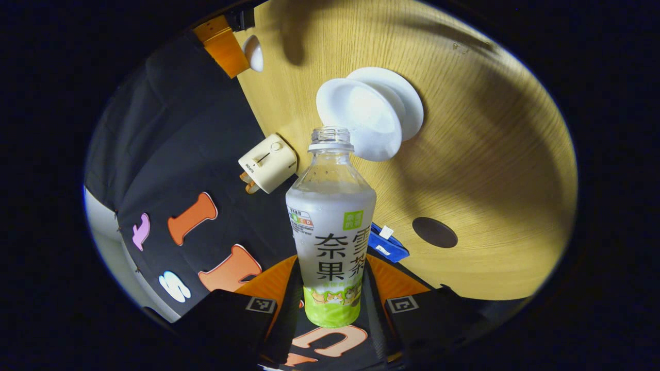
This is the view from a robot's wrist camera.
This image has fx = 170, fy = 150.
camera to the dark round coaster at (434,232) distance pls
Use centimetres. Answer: 27.2 cm.
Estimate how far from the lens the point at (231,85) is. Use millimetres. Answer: 637 mm.
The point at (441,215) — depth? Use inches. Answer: 8.9 in.
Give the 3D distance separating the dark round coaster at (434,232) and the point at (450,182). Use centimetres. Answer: 15.7 cm.
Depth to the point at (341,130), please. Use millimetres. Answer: 101 mm.
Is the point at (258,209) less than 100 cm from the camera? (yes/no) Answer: Yes.
